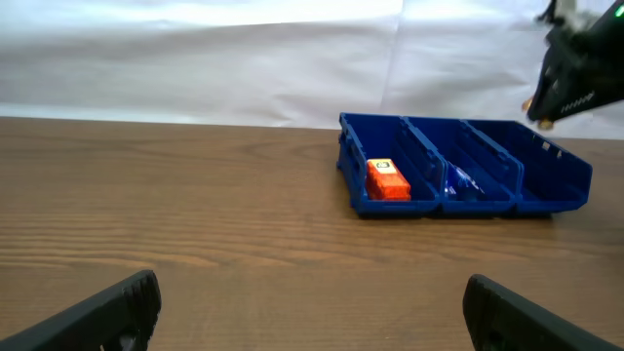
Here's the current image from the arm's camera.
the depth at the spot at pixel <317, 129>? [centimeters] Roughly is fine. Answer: Its depth is about 63 centimeters.
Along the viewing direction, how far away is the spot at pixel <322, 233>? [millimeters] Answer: I'd say 369 millimeters.
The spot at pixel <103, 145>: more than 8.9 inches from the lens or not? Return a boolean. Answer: true
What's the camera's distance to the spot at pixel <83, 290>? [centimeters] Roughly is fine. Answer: 28 centimeters.
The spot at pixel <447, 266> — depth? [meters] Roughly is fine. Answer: Maybe 0.34 meters.
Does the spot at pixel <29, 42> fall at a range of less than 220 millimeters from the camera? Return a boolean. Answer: false
